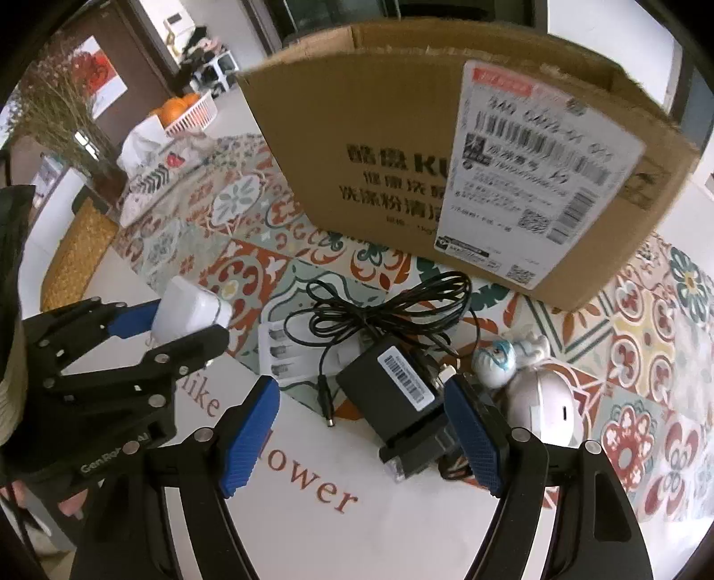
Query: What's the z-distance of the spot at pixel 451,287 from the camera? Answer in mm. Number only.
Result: 155
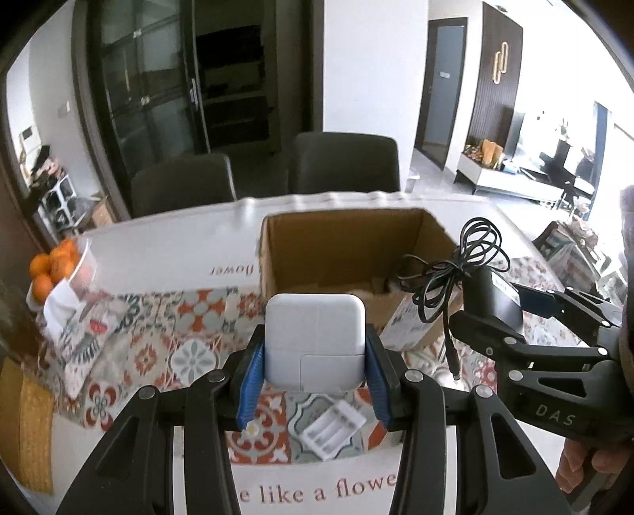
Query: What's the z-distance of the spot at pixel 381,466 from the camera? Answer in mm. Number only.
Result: 223
